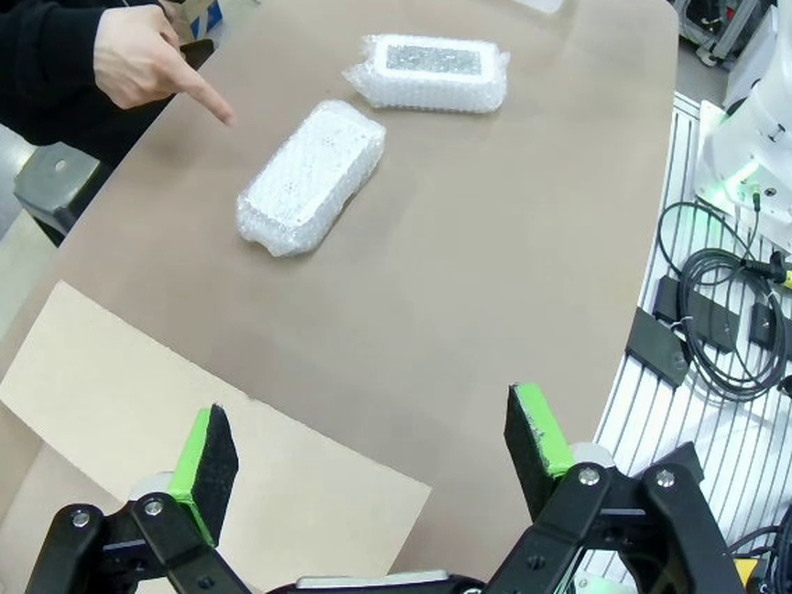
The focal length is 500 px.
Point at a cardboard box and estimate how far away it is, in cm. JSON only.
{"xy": [92, 409], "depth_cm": 34.3}
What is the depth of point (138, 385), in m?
0.350
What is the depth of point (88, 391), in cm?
34.9
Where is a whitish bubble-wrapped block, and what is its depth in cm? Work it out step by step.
Pixel: (287, 209)
Opposite edges: (275, 154), (343, 204)
Size in the image = √((343 − 275)² + (204 − 154)²) = 84 px
Actual size ≈ 8.5 cm
Distance from the camera = focal length × actual size ÷ size in the image = 500 × 8.5 ÷ 84 = 50.6 cm
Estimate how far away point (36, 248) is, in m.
1.546
